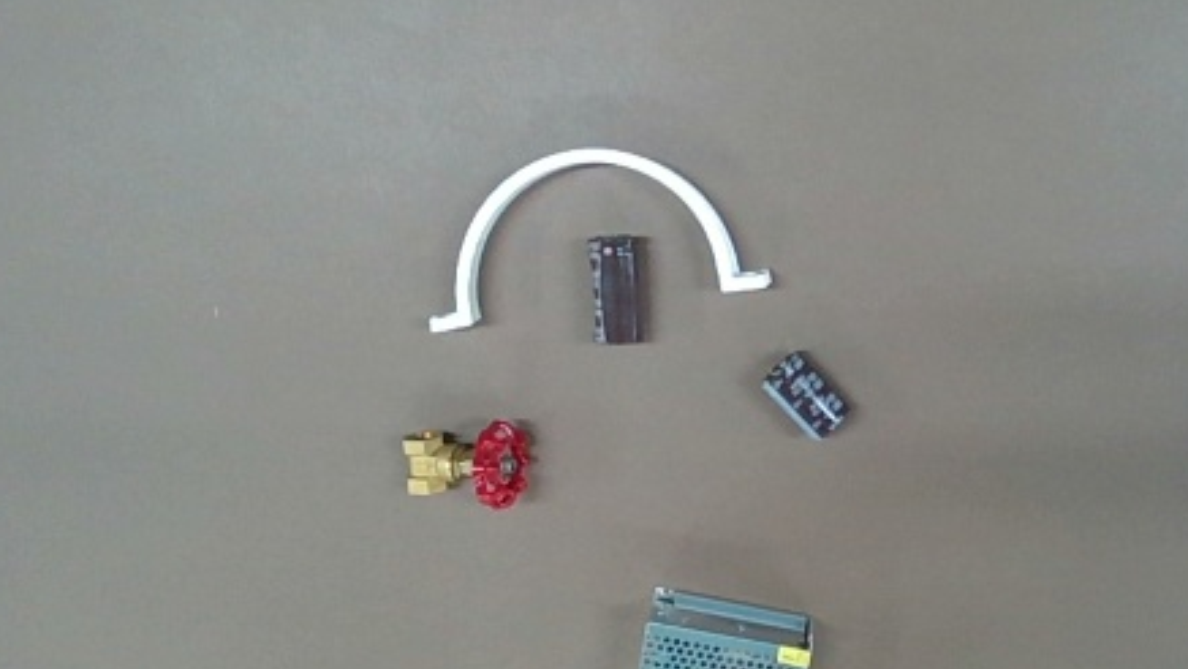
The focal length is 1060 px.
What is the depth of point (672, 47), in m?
0.603
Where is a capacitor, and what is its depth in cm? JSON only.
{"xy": [618, 292], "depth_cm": 60.3}
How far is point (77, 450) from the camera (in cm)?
66.8
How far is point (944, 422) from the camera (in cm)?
63.0
